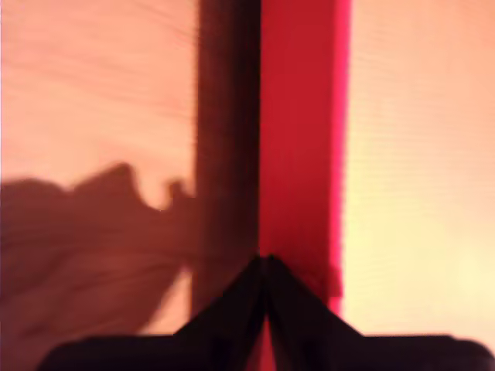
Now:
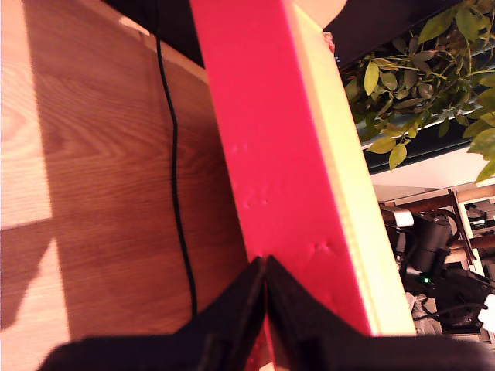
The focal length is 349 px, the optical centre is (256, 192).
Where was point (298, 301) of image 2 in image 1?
on the gripper
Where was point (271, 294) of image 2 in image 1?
on the gripper
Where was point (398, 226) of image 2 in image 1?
out of view
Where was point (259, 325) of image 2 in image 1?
on the gripper
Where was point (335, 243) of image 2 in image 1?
moved
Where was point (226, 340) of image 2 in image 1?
on the gripper
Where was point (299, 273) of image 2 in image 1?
moved
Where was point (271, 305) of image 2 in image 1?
on the gripper
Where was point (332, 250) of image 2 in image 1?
moved
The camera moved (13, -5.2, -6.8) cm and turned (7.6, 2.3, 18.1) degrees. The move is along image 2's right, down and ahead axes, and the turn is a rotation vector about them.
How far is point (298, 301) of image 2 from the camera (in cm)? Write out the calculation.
Same point in image 1: it moves with the camera, so can't triangulate
Depth by eye ≈ 9.4 cm
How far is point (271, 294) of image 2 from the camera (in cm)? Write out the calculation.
Same point in image 1: it moves with the camera, so can't triangulate
Depth by eye ≈ 10.7 cm
